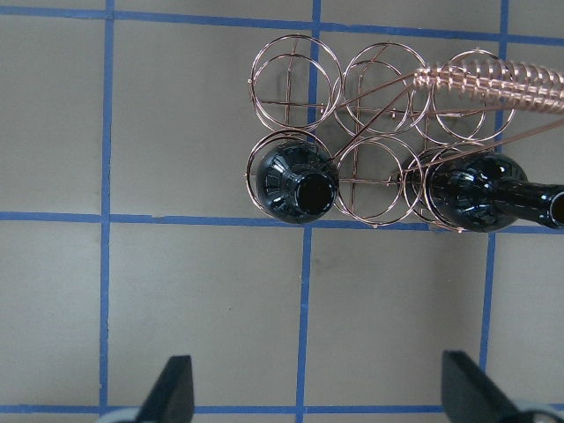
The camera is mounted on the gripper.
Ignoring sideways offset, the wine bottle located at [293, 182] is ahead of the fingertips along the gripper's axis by 4.4 inches.
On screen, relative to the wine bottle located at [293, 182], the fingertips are lower.
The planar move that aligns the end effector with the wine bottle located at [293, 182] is 0.3 inches to the left and 2.7 inches up.
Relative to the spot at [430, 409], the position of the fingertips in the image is higher.
